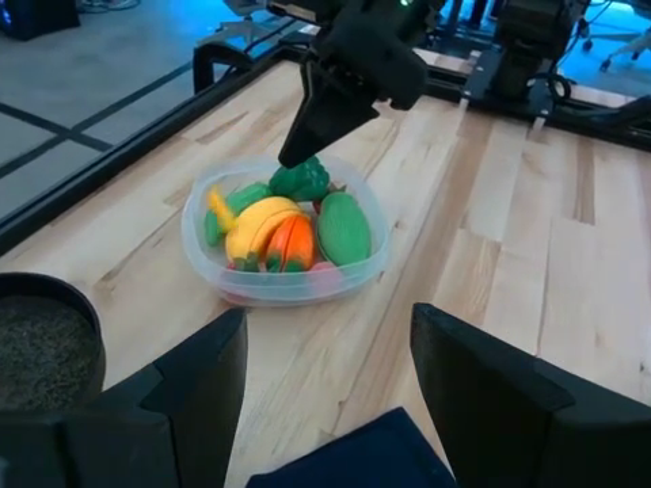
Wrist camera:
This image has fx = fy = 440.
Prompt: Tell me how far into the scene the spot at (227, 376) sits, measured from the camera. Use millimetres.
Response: ~82 mm

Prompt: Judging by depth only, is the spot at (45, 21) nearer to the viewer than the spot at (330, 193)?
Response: no

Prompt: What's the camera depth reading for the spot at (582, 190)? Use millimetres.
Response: ~552 mm

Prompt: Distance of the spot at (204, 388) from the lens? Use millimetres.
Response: ~68 mm

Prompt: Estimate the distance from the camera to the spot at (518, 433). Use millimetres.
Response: ~66 mm

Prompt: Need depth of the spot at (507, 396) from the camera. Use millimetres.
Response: ~68 mm

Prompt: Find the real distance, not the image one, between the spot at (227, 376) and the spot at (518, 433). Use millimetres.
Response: ~49 mm

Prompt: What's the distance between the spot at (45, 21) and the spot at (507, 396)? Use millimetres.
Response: ~3931 mm

